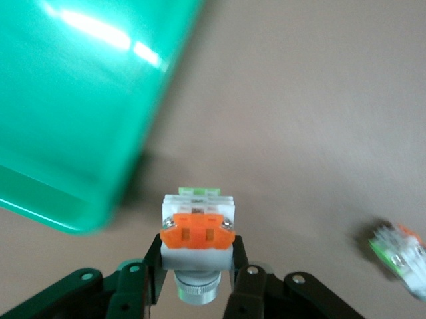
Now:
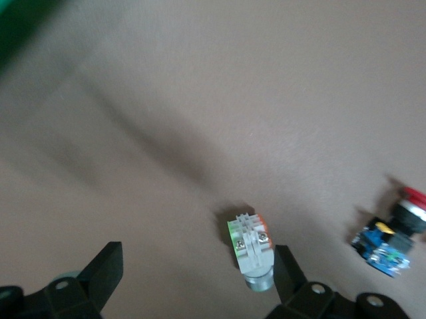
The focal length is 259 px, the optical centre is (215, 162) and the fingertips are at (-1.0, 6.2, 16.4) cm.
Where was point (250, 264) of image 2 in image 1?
[419, 280]
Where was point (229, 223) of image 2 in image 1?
[375, 244]
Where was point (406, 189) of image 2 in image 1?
out of view
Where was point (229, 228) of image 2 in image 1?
[379, 250]
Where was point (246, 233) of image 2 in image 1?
[404, 251]
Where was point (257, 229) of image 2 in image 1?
[412, 244]
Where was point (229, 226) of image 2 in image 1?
[377, 246]
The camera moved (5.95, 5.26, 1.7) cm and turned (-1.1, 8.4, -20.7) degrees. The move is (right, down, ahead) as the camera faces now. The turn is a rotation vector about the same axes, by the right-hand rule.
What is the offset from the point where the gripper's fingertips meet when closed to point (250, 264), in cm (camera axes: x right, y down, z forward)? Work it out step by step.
Same point in image 1: (419, 280)
Lens distortion: small
Corrected for the turn = (419, 280) rotated by (1.1, -8.4, 20.7) degrees = (316, 317)
Parallax in x = 316 - 250 = 66 px
Pixels from centre = 316 - 215 = 101 px
Depth = (focal length * move right - pixels from centre * move ahead) / parallax = (259 * 5.95 - 101 * 1.7) / 66 = (1541.05 - 171.7) / 66 = 1369.35 / 66 = 20.7 cm
Right of the camera = (x - centre x) * depth / focal length = (250 - 215) * 20.7 / 259 = 2.8 cm
Down from the camera = (y - centre y) * depth / focal length = (264 - 162) * 20.7 / 259 = 8.2 cm
From the fingertips = (right, down, depth) - fingertips = (2.8, 8.2, 20.7) - (-1.0, 6.2, 16.4) = (3.8, 2.0, 4.3) cm
Would closing now pinch that exact spot? no
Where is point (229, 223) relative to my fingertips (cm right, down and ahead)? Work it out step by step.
Same point in image 1: (375, 244)
Lens distortion: small
Corrected for the turn = (375, 244) rotated by (1.1, -8.4, 20.7) degrees = (292, 275)
Parallax in x = 292 - 229 = 63 px
Pixels from centre = 292 - 215 = 77 px
Depth = (focal length * move right - pixels from centre * move ahead) / parallax = (259 * 5.95 - 77 * 1.7) / 63 = (1541.05 - 130.9) / 63 = 1410.15 / 63 = 22.4 cm
Right of the camera = (x - centre x) * depth / focal length = (229 - 215) * 22.4 / 259 = 1.2 cm
Down from the camera = (y - centre y) * depth / focal length = (223 - 162) * 22.4 / 259 = 5.3 cm
From the fingertips = (right, down, depth) - fingertips = (1.2, 5.3, 22.4) - (-1.0, 6.2, 16.4) = (2.2, -0.9, 6.0) cm
Would closing now pinch that exact spot? no
